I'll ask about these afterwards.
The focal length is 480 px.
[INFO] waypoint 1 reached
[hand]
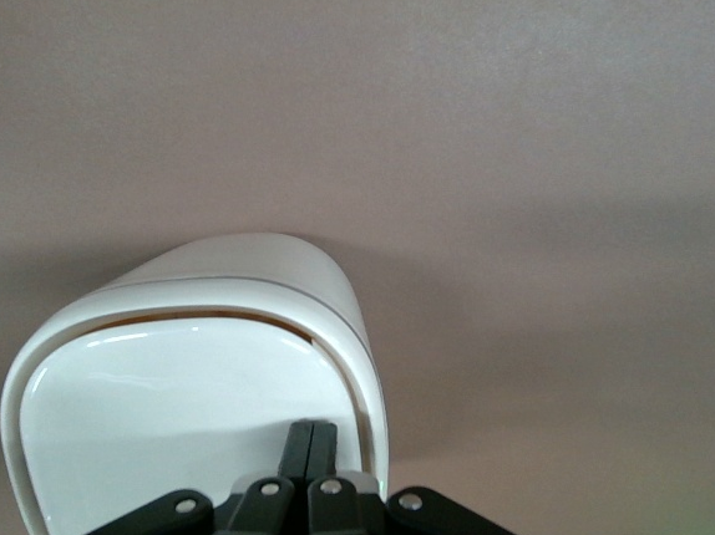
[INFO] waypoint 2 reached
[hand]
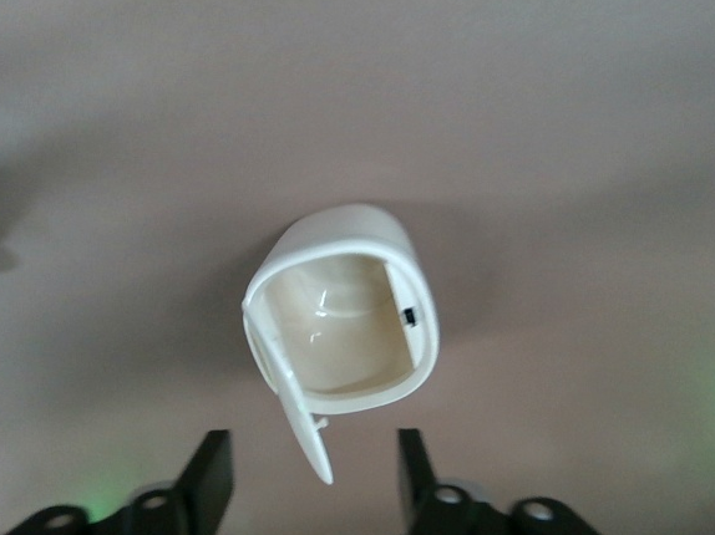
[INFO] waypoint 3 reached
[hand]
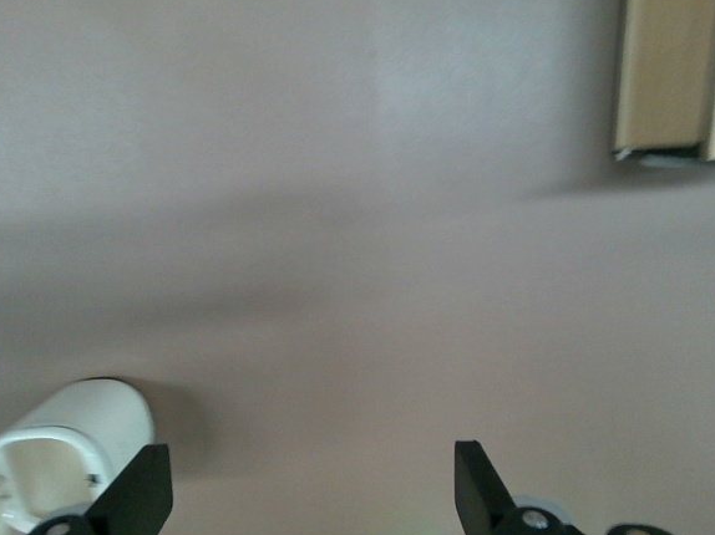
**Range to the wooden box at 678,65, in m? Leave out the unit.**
0.420

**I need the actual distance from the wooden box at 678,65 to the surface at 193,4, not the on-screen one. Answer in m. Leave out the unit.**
0.467

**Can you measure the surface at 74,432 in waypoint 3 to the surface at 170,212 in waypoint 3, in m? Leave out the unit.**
0.257

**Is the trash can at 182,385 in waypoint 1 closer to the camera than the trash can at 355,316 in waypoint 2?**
Yes.

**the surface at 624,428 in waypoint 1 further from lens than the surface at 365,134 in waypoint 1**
Yes.

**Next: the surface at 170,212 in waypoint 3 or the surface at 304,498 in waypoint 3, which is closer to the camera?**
surface at 170,212 in waypoint 3

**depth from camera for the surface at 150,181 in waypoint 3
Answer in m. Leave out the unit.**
0.545

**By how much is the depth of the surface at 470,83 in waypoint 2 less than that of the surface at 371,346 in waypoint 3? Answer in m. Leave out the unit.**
0.203

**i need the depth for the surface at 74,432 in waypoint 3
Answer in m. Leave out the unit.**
0.484

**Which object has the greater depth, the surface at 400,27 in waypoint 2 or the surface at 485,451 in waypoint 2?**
surface at 485,451 in waypoint 2

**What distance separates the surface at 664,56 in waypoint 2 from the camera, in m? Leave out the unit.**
0.386

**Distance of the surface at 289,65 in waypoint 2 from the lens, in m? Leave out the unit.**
0.392

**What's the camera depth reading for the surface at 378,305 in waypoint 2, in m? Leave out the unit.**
0.430

